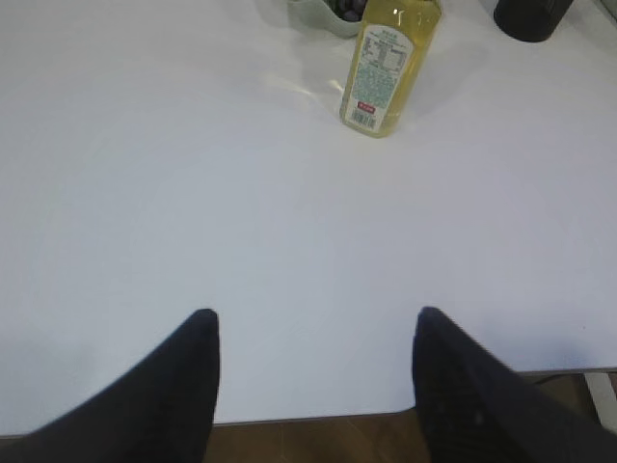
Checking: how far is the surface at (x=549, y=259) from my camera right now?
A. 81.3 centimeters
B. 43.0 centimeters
B

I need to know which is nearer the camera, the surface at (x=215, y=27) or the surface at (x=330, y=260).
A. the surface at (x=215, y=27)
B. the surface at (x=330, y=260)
B

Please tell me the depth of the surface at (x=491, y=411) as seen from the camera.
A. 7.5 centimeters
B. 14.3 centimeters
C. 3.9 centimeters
A

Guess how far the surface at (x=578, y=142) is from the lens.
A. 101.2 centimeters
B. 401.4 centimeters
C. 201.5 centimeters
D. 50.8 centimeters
D

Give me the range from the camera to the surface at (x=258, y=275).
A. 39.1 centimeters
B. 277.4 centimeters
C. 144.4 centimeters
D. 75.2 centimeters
A

